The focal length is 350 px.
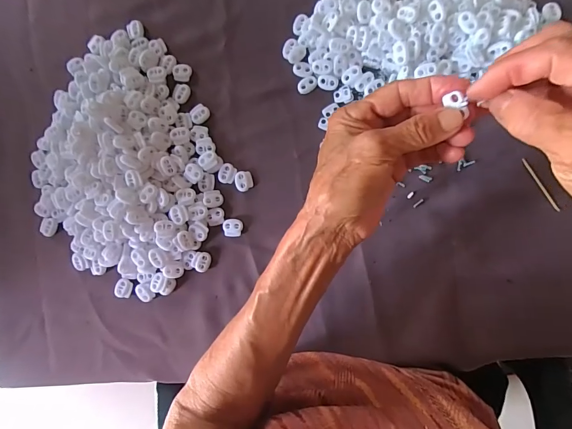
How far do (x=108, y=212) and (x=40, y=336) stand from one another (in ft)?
0.594

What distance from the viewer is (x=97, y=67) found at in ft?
1.311

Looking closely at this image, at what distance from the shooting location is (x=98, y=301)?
41.2cm

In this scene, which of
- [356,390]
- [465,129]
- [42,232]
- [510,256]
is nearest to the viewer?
[465,129]

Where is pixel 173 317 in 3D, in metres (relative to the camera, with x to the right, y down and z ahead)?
(-0.128, 0.117, 0.400)

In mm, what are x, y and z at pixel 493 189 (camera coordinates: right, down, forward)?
(211, -25, 358)

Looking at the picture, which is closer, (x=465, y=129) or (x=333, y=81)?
(x=465, y=129)

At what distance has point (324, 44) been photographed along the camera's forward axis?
374mm

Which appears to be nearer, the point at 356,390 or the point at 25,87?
the point at 356,390

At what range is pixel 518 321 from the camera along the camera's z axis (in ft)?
1.154

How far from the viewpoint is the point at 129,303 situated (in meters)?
0.404

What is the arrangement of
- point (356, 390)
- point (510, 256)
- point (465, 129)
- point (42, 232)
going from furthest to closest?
1. point (42, 232)
2. point (510, 256)
3. point (356, 390)
4. point (465, 129)

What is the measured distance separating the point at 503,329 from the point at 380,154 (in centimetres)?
26.8

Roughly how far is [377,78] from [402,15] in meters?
0.061

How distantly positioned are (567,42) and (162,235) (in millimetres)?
361

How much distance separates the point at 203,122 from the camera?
0.402 meters

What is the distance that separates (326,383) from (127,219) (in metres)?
0.268

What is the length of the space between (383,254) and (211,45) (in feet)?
1.004

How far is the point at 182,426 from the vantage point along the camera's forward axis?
26.4 centimetres

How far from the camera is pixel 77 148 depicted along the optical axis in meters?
0.388

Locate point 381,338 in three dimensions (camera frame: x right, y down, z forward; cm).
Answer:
(9.8, 12.8, 36.3)

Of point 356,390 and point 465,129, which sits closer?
point 465,129

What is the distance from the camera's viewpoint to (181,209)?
0.386 metres
